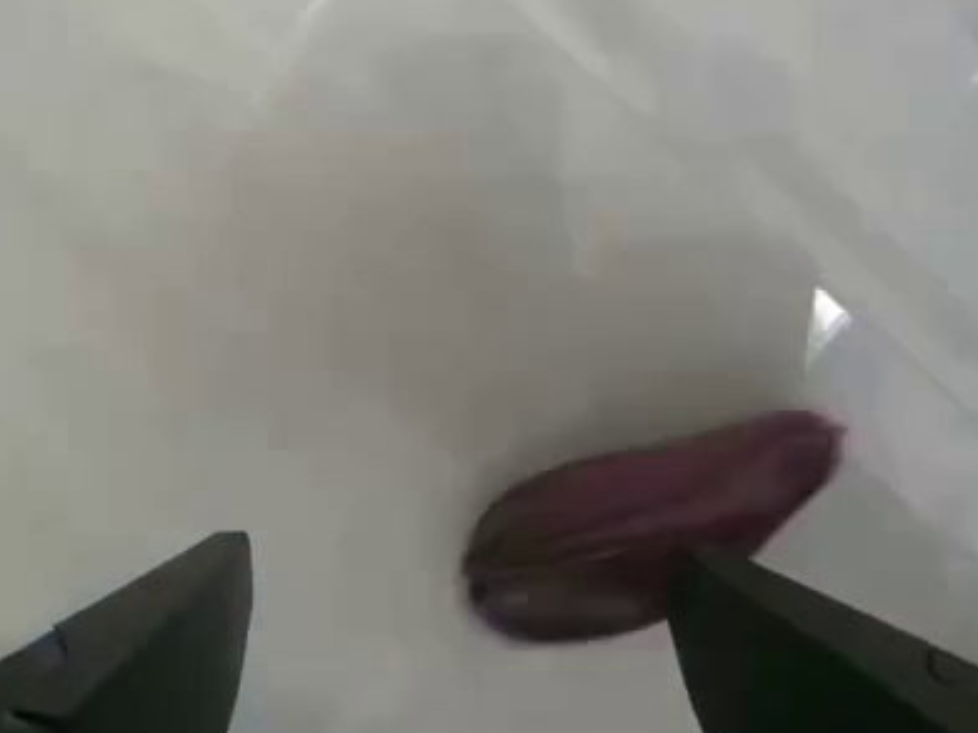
The separation between the fingertips and the eggplant measures 36mm.
